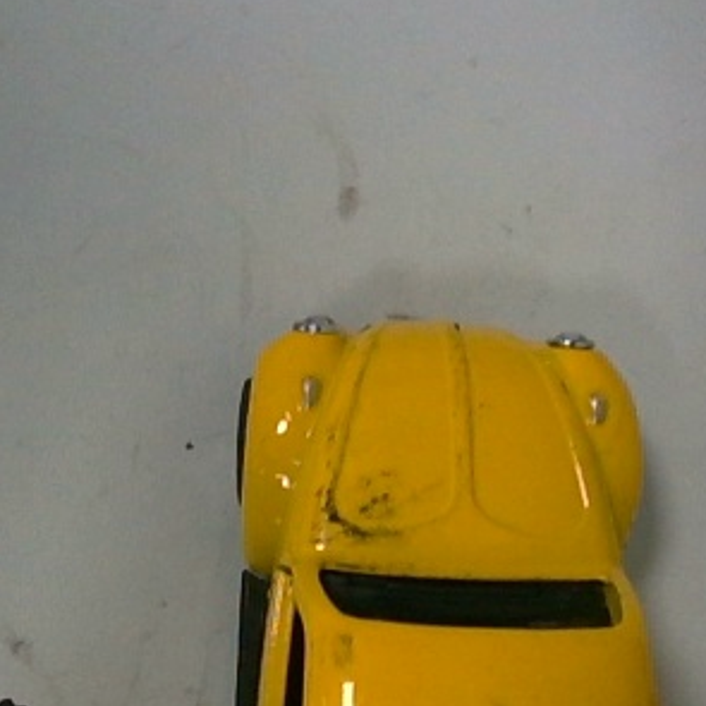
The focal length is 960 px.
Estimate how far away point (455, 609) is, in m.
0.096
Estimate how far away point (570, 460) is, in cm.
10.5
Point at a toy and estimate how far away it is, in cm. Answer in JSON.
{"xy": [455, 700], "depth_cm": 9.0}
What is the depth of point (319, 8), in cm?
16.0
